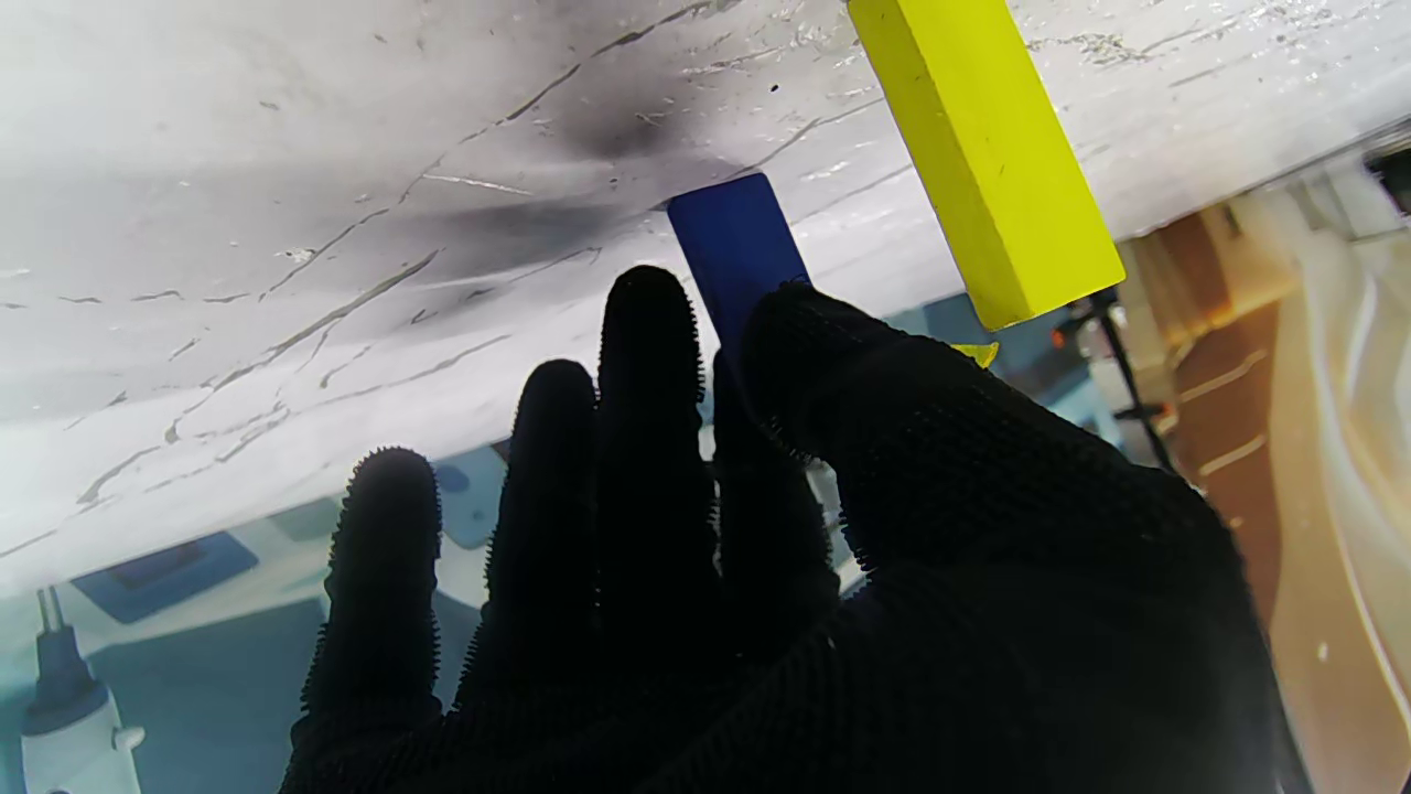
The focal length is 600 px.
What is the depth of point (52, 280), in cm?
6.9
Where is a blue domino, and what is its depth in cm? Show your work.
Location: (732, 249)
Edges: (695, 280), (792, 239)
Apparent size = sqrt((792 - 695)^2 + (280 - 239)^2) = 105 px
True size ≈ 2.0 cm
Depth = focal length * true size / apparent size = 600 * 2.0 / 105 = 11.4 cm
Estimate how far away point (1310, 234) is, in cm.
135.1
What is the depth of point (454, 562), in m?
0.487
